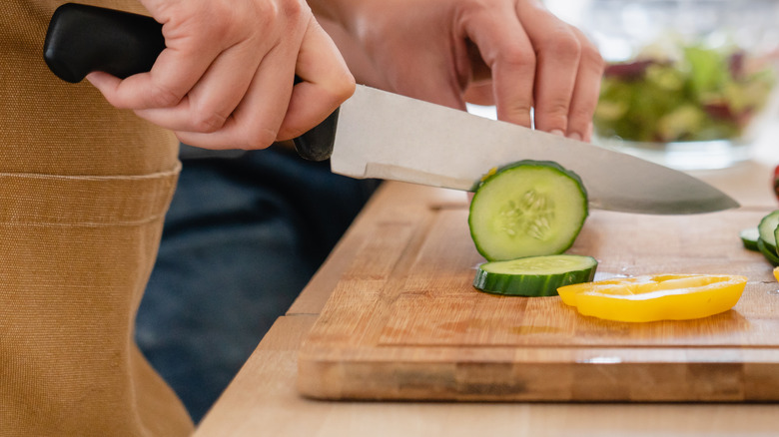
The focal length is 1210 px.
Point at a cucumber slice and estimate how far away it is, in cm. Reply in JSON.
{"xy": [534, 274], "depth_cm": 46.6}
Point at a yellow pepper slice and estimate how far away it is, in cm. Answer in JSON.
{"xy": [655, 296], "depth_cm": 43.2}
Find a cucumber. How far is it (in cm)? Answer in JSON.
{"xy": [527, 211], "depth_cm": 51.9}
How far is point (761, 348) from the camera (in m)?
0.414
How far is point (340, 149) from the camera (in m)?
0.505
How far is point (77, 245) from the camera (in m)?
0.473
